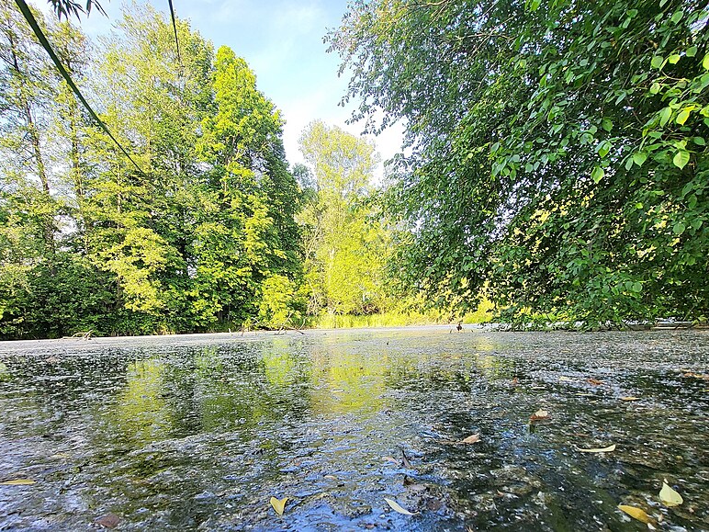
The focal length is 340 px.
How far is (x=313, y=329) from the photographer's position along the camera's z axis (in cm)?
1382

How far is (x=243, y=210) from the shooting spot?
43.4ft

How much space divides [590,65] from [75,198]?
12980 mm

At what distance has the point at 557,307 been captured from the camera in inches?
126

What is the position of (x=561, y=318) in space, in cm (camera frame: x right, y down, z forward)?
(210, 53, 352)

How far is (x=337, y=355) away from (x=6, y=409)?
2.32m

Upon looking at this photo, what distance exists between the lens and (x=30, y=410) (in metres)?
1.47

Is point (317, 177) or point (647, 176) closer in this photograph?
point (647, 176)

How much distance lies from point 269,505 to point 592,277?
8.59 ft

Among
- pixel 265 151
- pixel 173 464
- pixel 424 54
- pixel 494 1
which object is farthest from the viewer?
pixel 265 151

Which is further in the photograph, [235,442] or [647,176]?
[647,176]

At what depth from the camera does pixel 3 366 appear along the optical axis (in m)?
3.04

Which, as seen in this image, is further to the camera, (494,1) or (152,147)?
(152,147)

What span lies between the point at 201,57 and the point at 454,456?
16.3 meters

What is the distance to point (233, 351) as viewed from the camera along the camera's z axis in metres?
4.13

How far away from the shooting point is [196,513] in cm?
66

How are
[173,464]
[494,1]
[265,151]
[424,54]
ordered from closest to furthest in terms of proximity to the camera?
[173,464], [494,1], [424,54], [265,151]

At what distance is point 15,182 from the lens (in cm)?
962

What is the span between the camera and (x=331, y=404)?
1.45m

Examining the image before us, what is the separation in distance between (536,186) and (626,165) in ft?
5.77

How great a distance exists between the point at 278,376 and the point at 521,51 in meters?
3.87

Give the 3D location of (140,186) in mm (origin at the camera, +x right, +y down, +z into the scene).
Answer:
(-6946, -2587, 11018)

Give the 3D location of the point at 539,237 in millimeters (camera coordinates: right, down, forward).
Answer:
(1759, -271, 3303)
